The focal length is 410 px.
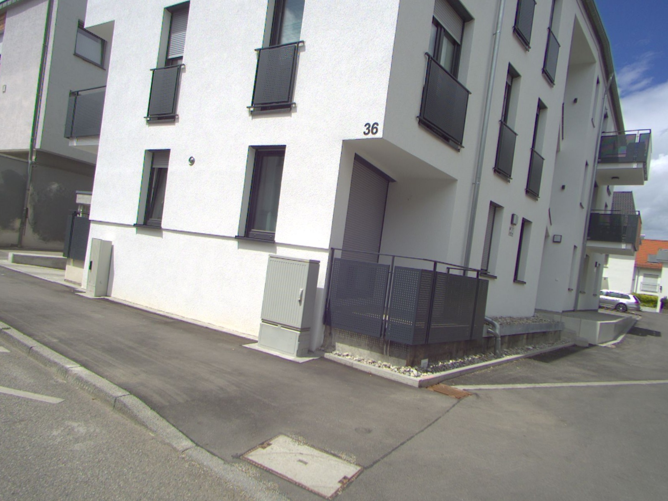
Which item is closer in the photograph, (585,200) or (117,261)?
(117,261)

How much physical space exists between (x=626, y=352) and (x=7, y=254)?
19372mm

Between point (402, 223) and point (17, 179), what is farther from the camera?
point (17, 179)

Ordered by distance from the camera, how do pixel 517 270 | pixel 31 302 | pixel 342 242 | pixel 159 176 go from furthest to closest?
1. pixel 517 270
2. pixel 159 176
3. pixel 31 302
4. pixel 342 242

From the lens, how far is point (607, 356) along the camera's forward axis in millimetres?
10375

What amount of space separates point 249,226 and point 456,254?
4013 mm

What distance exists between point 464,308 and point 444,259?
1.45 m

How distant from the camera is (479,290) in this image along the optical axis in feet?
23.2

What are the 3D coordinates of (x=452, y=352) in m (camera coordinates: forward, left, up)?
(6.72, -1.90, -1.58)

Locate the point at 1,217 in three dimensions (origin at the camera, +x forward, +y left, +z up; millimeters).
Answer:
(14822, 12480, 1194)

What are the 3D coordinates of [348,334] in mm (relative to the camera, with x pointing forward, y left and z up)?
(6213, -220, -1216)

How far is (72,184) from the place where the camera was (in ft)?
55.6

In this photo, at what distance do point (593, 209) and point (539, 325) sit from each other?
36.7 feet

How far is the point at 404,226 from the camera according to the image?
27.7ft

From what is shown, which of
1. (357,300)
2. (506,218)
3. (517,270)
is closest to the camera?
(357,300)

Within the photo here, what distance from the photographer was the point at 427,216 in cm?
822

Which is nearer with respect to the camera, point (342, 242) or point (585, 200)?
point (342, 242)

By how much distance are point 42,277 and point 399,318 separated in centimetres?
980

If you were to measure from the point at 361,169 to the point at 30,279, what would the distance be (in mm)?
8511

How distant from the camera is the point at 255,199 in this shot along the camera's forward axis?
24.2 ft

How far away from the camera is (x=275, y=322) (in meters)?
6.08

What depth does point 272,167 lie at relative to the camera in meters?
7.47

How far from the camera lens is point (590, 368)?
849 cm
